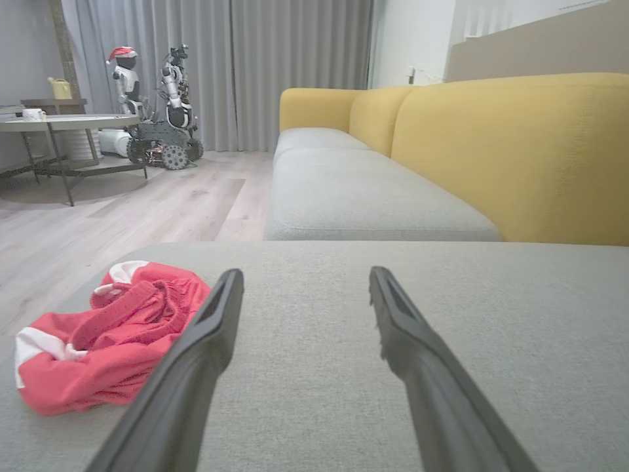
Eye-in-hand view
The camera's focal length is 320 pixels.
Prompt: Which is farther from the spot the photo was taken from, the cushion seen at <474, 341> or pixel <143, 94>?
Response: Pixel <143, 94> is farther.

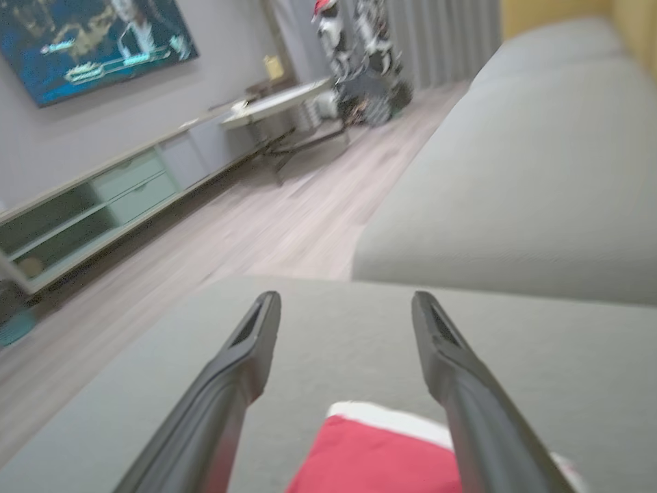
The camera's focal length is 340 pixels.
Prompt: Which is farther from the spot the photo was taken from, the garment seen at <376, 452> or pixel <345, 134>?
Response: Pixel <345, 134> is farther.

